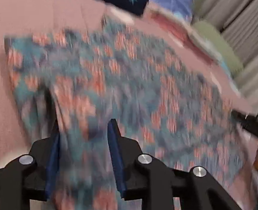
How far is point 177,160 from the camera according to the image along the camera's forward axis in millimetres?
191

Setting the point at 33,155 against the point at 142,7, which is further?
the point at 142,7

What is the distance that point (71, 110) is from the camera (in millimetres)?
134

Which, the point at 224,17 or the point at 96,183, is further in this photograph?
the point at 224,17

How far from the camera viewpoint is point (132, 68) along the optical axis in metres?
0.231

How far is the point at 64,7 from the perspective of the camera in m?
0.254

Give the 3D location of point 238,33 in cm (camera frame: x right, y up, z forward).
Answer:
(95.2, 52.8, 125.7)

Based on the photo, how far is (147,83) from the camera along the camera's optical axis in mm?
233

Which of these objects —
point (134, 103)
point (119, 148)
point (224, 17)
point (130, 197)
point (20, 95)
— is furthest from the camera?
point (224, 17)

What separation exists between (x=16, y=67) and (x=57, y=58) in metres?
0.043

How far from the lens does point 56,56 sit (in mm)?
166

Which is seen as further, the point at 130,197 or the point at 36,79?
the point at 36,79

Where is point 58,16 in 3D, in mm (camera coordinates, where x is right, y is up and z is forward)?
(-99, 129, 230)

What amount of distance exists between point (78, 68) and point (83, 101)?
4.2 cm

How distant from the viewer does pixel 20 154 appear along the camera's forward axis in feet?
0.369

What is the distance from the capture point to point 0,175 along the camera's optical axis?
0.201 ft

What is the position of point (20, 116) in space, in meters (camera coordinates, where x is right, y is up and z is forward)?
(-0.084, -0.011, 0.126)

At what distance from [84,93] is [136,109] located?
60 millimetres

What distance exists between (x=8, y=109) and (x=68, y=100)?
0.167 feet

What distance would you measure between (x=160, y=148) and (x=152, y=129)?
2.3cm

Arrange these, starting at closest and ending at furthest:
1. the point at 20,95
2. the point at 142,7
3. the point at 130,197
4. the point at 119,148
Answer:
the point at 130,197, the point at 119,148, the point at 20,95, the point at 142,7

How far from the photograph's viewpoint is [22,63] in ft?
0.459

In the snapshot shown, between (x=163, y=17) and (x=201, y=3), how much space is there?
1276 millimetres
